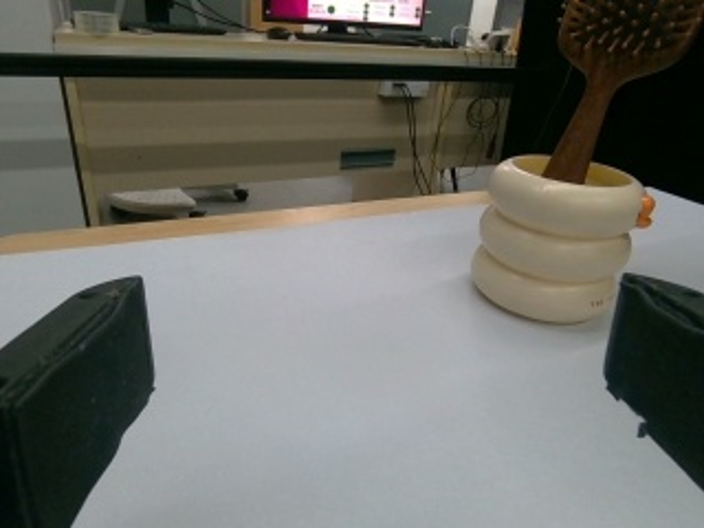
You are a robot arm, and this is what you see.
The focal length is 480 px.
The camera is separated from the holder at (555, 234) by 31.8 centimetres.
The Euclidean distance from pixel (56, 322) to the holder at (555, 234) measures 30.6 centimetres.
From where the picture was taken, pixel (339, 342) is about 30.4 centimetres away.
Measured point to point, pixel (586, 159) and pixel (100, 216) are 135.0 centimetres apart.
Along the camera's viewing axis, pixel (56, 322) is 7.0 centimetres out.
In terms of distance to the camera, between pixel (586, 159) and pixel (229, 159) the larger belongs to pixel (229, 159).
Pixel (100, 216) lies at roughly 135.1 centimetres from the camera.
